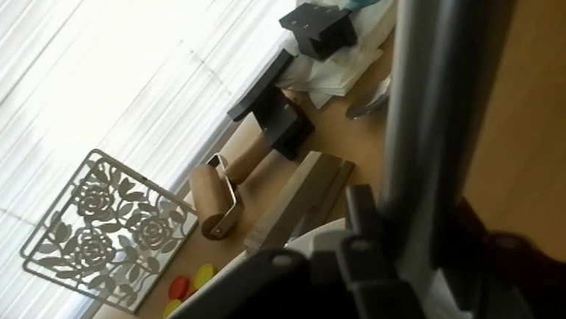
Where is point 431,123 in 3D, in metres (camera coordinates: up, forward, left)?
(0.007, 0.111, -0.031)

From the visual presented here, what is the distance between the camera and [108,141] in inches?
30.86

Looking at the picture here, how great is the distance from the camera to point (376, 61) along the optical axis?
2.117 feet

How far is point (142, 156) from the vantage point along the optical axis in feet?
2.66

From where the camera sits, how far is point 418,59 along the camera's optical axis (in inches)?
4.03

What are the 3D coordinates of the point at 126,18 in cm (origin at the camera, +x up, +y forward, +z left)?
(18.8, 73.5, 20.9)

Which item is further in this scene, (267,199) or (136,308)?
(136,308)

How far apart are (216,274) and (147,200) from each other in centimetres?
14.9

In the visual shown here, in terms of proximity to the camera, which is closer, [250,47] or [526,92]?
[526,92]

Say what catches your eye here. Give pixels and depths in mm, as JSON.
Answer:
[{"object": "handle", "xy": [454, 44], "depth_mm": 96}, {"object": "metal rose panel", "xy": [110, 230], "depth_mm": 707}]

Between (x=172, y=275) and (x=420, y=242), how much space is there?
2.032 ft

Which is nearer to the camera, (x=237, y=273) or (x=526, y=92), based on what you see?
(x=237, y=273)

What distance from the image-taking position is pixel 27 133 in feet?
2.43

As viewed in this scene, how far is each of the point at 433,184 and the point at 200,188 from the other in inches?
24.14

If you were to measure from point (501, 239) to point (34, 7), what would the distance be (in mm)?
700

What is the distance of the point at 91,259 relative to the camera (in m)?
0.70

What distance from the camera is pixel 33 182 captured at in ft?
2.51

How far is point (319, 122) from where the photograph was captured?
0.66 metres
